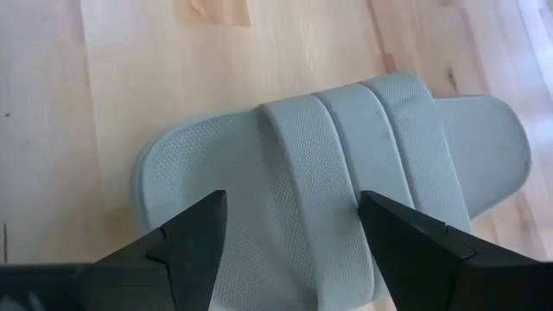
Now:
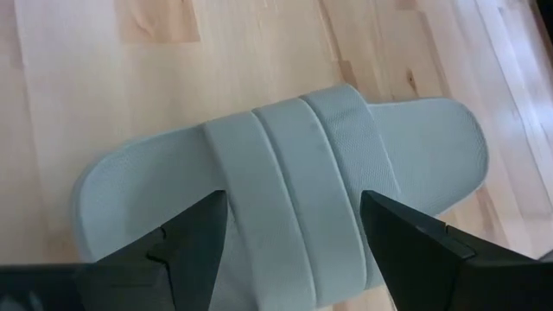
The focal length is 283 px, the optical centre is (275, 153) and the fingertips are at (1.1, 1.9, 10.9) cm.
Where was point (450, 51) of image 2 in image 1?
[490, 49]
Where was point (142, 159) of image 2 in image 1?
[201, 138]
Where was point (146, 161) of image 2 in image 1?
[205, 140]
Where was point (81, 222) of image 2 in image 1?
[143, 198]
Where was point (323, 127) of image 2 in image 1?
[387, 114]
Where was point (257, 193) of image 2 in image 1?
[319, 179]
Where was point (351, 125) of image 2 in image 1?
[413, 113]
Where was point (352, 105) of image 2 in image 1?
[413, 93]
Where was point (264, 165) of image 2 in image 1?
[326, 150]
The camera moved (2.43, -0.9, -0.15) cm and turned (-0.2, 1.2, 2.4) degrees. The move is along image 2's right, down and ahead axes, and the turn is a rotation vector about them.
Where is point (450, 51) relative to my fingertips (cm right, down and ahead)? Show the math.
In image 1: (490, 49)
Lens distortion: small
Without the rotation = (490, 49) rotated by (0.2, -1.2, -2.4) degrees = (477, 41)
Disparity in x = 477 - 450 = 27 px
Pixels from centre = 477 - 275 = 202 px
Depth = (focal length * move right - pixels from centre * move ahead) / disparity = (283 * 2.43 - 202 * (-0.15)) / 27 = (687.69 - (-30.3)) / 27 = 717.99 / 27 = 26.6 cm
Right of the camera ≈ 16.7 cm
Down from the camera ≈ -9.7 cm
Offset = (right, down, depth) - fingertips = (16.7, -9.7, 26.6) - (1.1, 1.9, 10.9) = (15.6, -11.6, 15.7) cm
Would closing now pinch that exact spot? no
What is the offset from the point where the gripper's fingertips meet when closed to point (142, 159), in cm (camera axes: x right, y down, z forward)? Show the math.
In image 1: (201, 138)
Lens distortion: small
Without the rotation = (201, 138) rotated by (0.2, -1.2, -2.4) degrees = (194, 140)
Disparity in x = 194 - 142 = 52 px
Pixels from centre = 194 - 275 = -81 px
Depth = (focal length * move right - pixels from centre * move ahead) / disparity = (283 * 2.43 - (-81) * (-0.15)) / 52 = (687.69 - 12.15) / 52 = 675.54 / 52 = 13.0 cm
Right of the camera = (x - centre x) * depth / focal length = (142 - 275) * 13.0 / 283 = -6.1 cm
Down from the camera = (y - centre y) * depth / focal length = (159 - 153) * 13.0 / 283 = 0.3 cm
Offset = (right, down, depth) - fingertips = (-6.1, 0.3, 13.0) - (1.1, 1.9, 10.9) = (-7.2, -1.6, 2.1) cm
Would closing now pinch that exact spot? no
